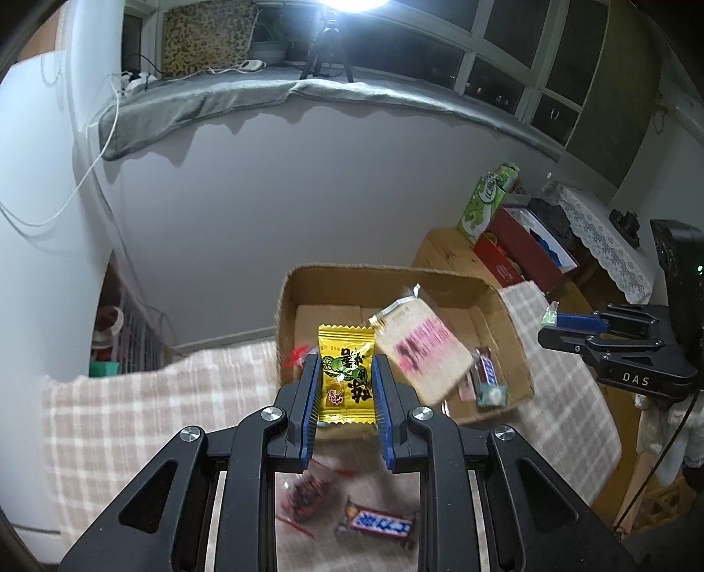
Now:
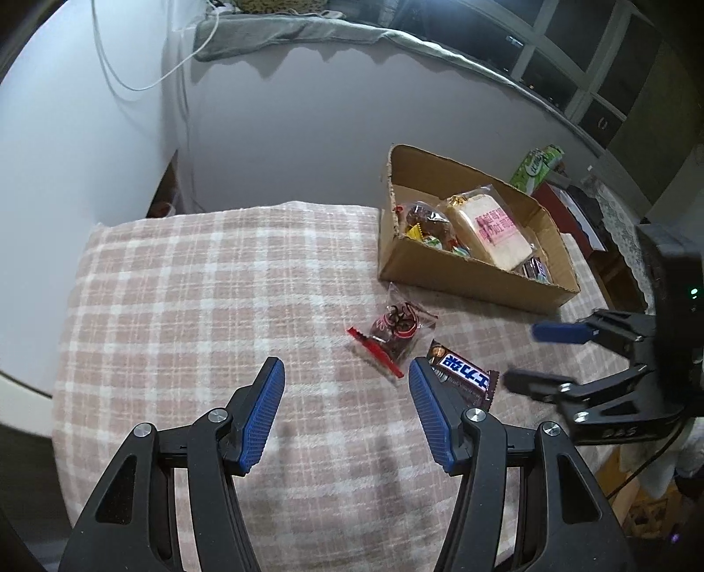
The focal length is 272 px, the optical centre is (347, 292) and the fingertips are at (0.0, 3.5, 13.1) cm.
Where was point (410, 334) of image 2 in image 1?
[314, 508]
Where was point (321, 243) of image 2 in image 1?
[228, 407]
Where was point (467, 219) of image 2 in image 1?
[386, 350]
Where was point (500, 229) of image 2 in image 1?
[427, 350]
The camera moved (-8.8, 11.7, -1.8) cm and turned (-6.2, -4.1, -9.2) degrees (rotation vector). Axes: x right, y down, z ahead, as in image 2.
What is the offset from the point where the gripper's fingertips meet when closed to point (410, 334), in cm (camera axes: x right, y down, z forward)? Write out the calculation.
Same point in image 1: (314, 508)
Lens distortion: too large to triangulate
Estimated depth ≈ 20.3 cm
Right of the camera = (x − centre x) × depth / focal length = (410 − 347) × 20.3 / 272 = 4.7 cm
Down from the camera = (y − centre y) × depth / focal length = (334 − 292) × 20.3 / 272 = 3.1 cm
Offset = (right, down, depth) − fingertips = (4.7, 3.1, 20.3) − (0.0, 3.5, 13.1) = (4.7, -0.4, 7.2) cm
Would the fingertips close on that exact spot? no
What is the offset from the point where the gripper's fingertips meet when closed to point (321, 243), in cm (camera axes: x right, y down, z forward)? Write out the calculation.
Same point in image 1: (228, 407)
Lens distortion: too large to triangulate
Estimated depth ≈ 26.6 cm
Right of the camera = (x − centre x) × depth / focal length = (321 − 347) × 26.6 / 272 = -2.5 cm
Down from the camera = (y − centre y) × depth / focal length = (243 − 292) × 26.6 / 272 = -4.8 cm
Offset = (right, down, depth) − fingertips = (-2.5, -4.8, 26.6) − (0.0, 3.5, 13.1) = (-2.5, -8.3, 13.5) cm
Would the fingertips close on that exact spot? no
